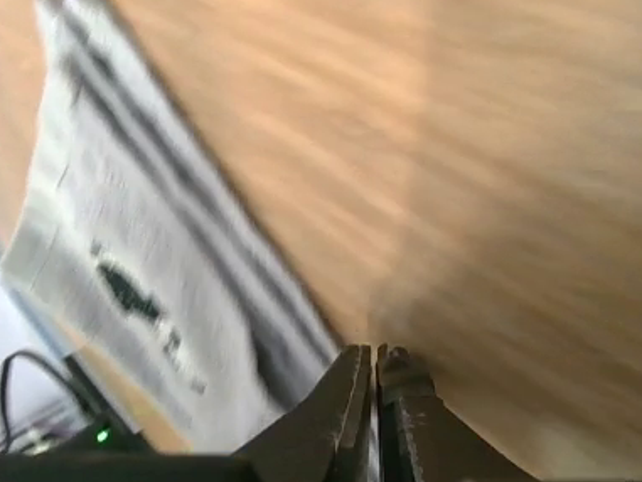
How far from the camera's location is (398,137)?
0.116 meters

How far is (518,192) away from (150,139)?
0.124 metres

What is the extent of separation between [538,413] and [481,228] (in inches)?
1.48

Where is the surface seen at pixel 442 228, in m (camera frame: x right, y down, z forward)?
(0.022, -0.002, 0.117)

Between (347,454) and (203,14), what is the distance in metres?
0.104

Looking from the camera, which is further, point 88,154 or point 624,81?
point 88,154

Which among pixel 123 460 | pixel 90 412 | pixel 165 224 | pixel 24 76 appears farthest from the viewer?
pixel 90 412

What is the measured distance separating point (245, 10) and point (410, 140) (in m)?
0.049

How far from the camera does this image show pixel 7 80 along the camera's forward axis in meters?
0.332

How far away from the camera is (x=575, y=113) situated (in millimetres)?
85

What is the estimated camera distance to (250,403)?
20.9 centimetres

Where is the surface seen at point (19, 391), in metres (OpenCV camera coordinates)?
(-0.347, 0.175, 0.787)

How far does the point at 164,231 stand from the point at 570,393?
5.28 inches

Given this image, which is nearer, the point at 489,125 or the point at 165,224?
the point at 489,125

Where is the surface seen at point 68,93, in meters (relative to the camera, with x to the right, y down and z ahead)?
(-0.078, -0.046, 0.217)

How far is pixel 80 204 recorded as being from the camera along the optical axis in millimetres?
241

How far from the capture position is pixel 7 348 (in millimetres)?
811

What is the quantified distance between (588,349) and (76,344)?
52.6cm

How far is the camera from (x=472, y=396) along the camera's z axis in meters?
0.132

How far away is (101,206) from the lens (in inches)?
8.98

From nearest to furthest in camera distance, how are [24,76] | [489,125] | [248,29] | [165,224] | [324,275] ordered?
[489,125] < [248,29] < [324,275] < [165,224] < [24,76]

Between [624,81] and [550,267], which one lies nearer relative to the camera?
[624,81]

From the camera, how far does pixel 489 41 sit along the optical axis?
9.2cm
